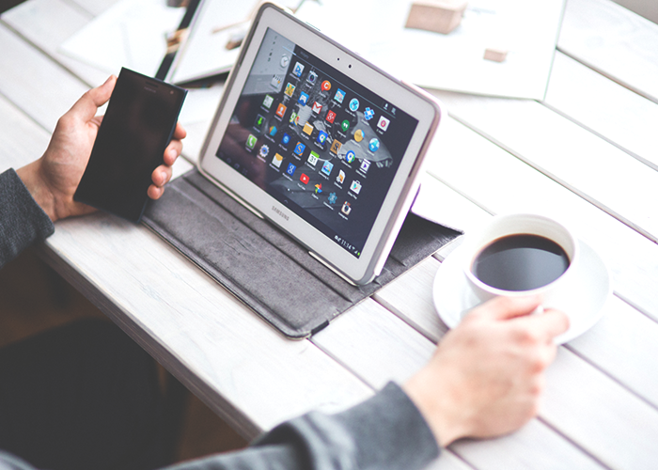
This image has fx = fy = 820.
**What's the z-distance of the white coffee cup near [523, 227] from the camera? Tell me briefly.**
0.650 m, roughly.

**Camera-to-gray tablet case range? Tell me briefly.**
It's roughly 0.709 m from the lens.

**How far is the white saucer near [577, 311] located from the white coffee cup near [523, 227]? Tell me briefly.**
Close to 0.079 m.

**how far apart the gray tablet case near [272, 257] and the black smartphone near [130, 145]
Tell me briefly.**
I get 0.166 m.

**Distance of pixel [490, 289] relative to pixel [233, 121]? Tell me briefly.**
roughly 0.285 m

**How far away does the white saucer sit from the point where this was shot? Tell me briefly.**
It's 0.649 m away.

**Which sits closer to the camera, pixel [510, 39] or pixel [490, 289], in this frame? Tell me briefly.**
Pretty sure it's pixel [490, 289].

